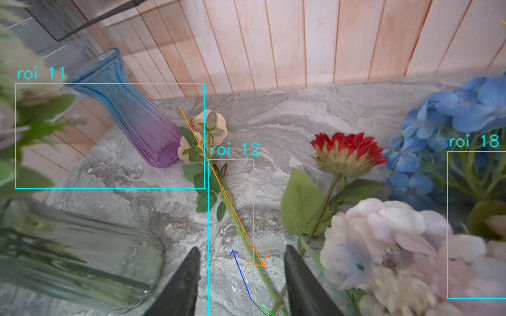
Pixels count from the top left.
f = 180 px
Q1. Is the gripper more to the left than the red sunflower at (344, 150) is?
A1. yes

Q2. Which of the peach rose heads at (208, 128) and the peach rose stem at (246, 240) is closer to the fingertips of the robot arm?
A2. the peach rose stem

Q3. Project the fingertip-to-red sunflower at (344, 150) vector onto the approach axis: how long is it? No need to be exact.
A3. 151 mm

